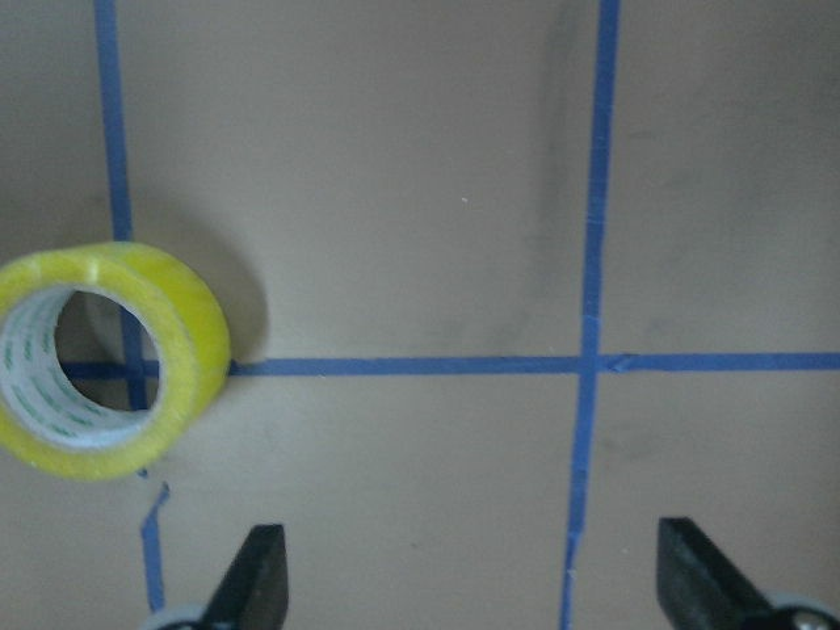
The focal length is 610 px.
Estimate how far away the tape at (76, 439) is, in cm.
29.5
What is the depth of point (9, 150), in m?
0.302
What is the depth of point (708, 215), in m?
0.312
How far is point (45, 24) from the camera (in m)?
0.289
